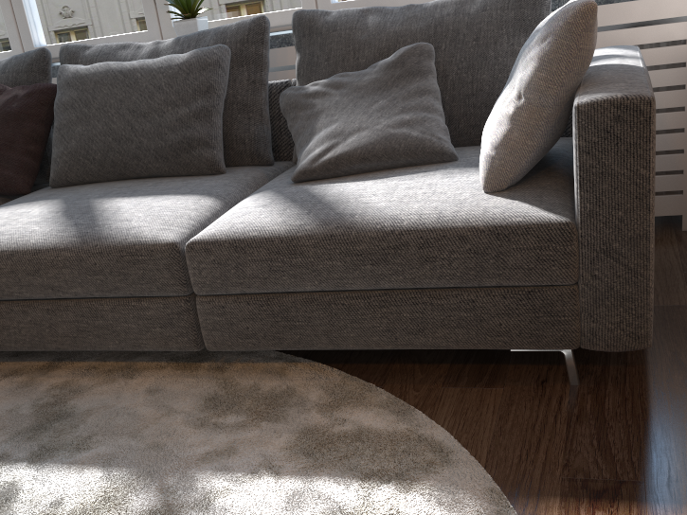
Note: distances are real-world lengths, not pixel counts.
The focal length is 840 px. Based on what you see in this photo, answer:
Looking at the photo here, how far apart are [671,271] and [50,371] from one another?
1.89m

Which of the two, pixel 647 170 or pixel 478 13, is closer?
pixel 647 170

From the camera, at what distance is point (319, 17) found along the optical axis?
2.79 metres

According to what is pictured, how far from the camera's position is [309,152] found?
8.04 feet

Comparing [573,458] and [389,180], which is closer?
[573,458]

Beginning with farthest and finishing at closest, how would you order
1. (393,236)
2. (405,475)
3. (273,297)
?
(273,297), (393,236), (405,475)

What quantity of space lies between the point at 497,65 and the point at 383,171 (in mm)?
505

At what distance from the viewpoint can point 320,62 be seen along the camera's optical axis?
274 cm

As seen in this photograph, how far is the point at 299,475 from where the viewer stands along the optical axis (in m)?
1.70

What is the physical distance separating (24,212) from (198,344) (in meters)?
0.78

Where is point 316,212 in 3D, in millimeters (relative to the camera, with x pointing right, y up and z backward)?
(-69, 110, -2103)

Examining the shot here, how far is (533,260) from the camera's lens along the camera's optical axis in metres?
1.86

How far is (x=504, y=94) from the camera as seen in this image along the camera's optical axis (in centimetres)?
209

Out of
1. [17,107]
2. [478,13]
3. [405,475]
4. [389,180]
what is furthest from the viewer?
[17,107]

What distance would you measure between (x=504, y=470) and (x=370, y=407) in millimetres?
411

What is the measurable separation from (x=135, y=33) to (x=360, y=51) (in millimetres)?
1340

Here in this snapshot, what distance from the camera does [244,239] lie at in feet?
6.78

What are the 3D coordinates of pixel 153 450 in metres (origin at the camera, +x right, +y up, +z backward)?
(-0.44, -0.44, -1.89)

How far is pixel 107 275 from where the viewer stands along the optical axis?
7.17 ft

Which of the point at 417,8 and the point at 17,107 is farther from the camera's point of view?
the point at 17,107

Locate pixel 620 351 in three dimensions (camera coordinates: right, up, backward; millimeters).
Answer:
(690, -236, -2098)

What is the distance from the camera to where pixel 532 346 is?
193 centimetres

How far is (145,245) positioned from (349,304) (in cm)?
55
